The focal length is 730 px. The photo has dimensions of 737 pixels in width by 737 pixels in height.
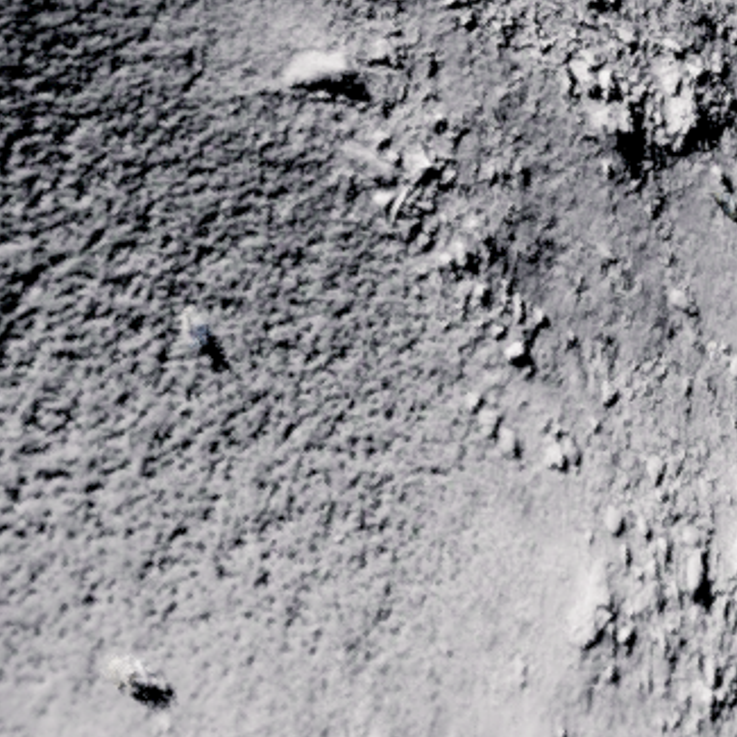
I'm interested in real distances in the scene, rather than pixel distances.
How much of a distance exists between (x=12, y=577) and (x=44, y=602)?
3 cm

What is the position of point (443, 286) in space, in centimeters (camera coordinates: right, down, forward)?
(8, -9, 80)

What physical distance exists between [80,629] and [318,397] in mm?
270

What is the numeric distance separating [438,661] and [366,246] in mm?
384

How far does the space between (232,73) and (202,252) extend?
0.21 m

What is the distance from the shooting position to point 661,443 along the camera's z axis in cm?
93

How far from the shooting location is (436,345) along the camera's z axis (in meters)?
0.77

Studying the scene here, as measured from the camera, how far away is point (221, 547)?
1.93 feet

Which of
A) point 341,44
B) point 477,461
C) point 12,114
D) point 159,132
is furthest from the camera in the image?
point 341,44

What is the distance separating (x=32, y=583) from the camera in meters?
0.50

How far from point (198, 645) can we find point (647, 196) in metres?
0.85

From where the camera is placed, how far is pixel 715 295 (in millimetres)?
1086

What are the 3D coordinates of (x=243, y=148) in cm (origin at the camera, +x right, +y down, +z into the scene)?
(-13, -22, 69)

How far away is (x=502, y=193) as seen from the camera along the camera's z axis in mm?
895

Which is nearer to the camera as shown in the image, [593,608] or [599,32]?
[593,608]

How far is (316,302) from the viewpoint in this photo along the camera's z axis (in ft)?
2.29

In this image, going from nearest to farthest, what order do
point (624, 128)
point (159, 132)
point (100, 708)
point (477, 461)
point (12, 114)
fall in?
point (100, 708)
point (12, 114)
point (159, 132)
point (477, 461)
point (624, 128)

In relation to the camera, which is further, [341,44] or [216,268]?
[341,44]

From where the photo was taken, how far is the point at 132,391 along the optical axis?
0.57m

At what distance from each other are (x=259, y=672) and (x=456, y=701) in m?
0.19

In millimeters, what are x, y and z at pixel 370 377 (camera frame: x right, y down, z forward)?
(-2, 4, 712)

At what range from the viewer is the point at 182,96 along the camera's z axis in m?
0.67

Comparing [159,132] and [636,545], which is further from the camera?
[636,545]
